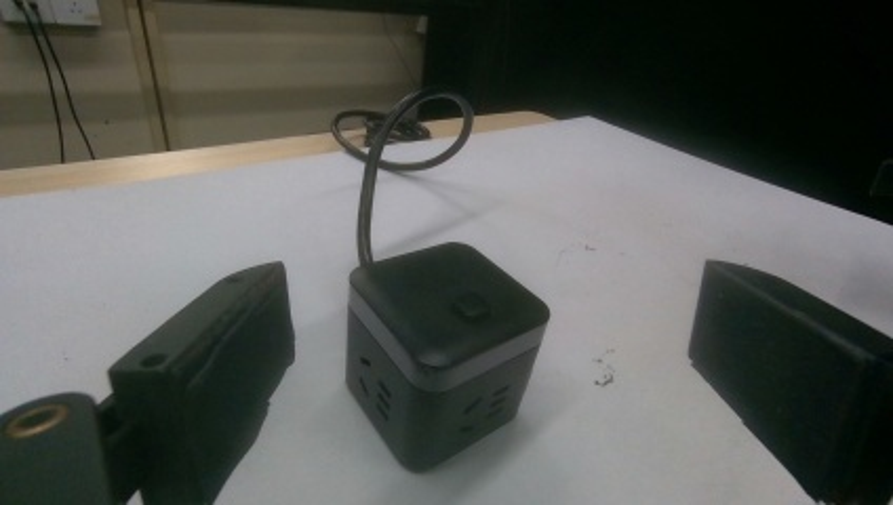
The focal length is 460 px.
gripper opening for the black cube power socket located at (447, 320):
83 millimetres.
